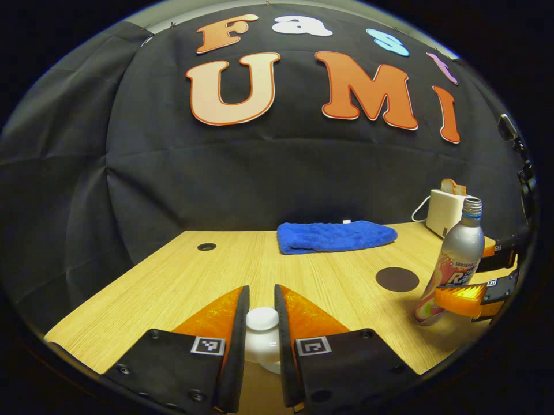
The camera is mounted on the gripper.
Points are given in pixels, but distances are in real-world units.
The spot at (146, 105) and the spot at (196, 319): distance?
72.7 centimeters
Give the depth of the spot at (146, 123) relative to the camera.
45.6 centimeters
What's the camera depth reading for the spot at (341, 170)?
54.2 centimeters
